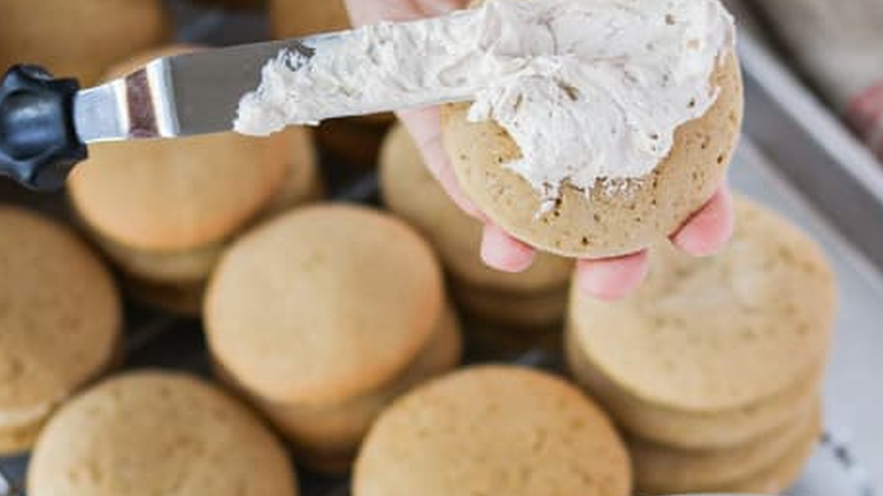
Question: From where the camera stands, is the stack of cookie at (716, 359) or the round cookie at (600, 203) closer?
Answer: the round cookie

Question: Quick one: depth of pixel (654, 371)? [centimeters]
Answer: 80.4 cm

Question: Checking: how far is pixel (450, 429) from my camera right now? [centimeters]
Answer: 79.7 cm

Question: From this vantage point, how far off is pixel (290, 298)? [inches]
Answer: 32.2 in

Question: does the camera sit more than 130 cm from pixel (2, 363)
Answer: no

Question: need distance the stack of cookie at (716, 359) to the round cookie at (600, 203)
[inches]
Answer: 5.8 in

